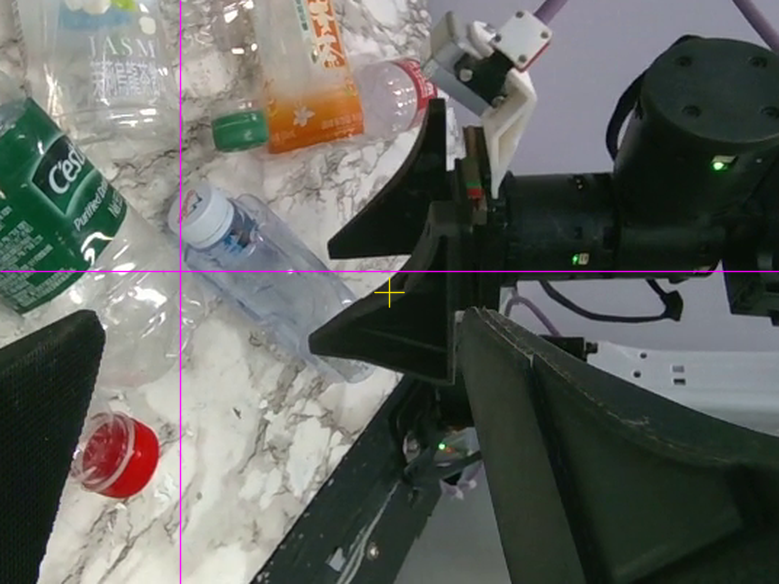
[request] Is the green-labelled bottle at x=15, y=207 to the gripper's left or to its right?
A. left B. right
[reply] A
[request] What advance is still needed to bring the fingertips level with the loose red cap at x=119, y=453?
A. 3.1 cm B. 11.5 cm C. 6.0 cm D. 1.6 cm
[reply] D
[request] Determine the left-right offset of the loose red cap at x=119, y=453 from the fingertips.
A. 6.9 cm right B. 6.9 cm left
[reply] B
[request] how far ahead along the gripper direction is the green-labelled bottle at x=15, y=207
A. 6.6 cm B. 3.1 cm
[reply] A
